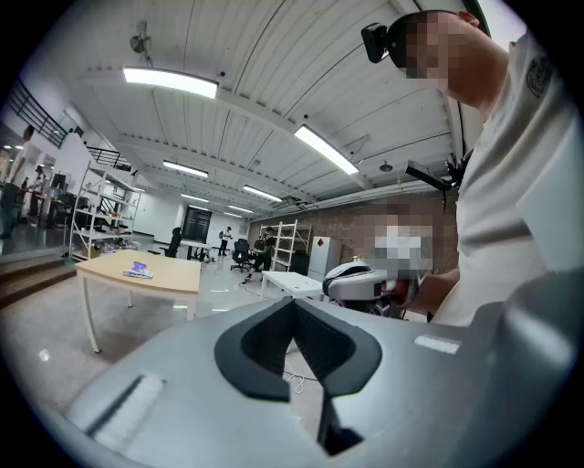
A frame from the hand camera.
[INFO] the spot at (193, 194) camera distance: 5.542 m
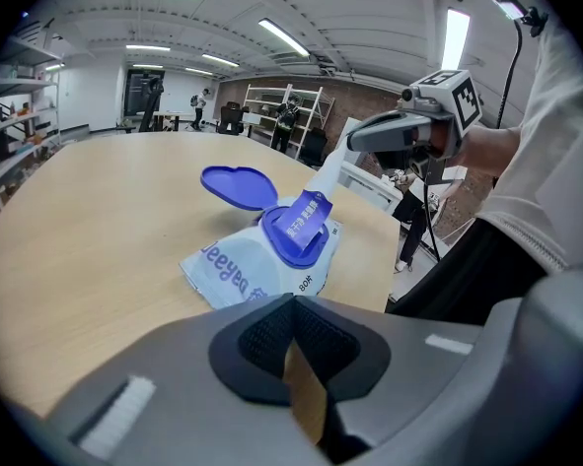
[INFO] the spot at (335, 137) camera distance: 3.247 m
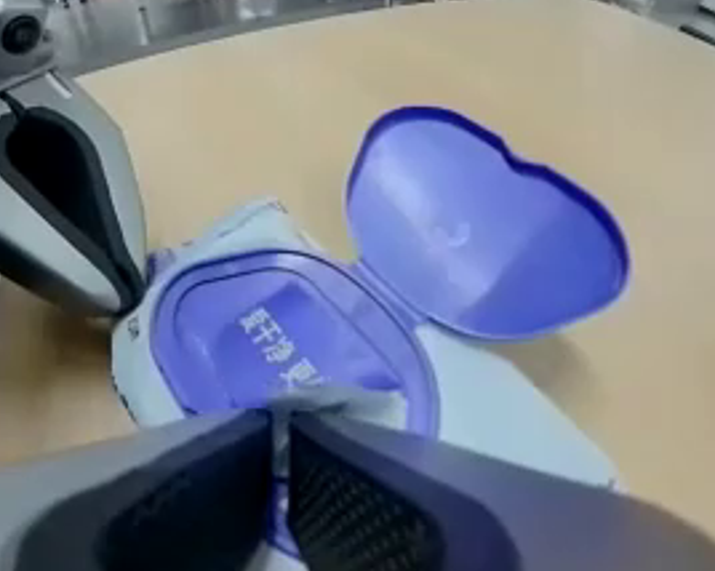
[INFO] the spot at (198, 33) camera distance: 2.224 m
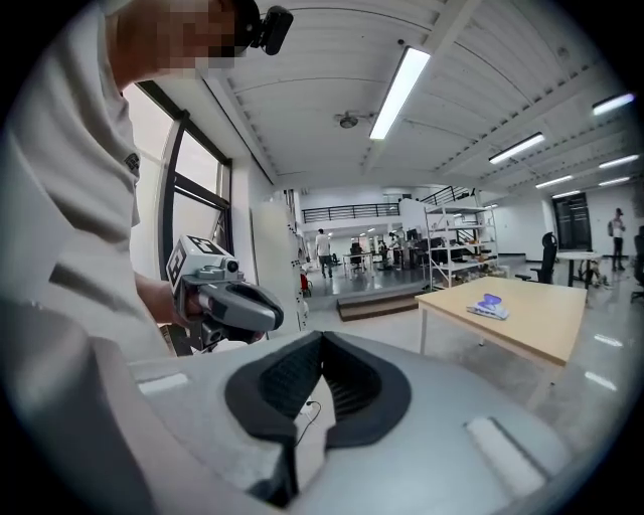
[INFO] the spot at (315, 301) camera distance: 3.285 m
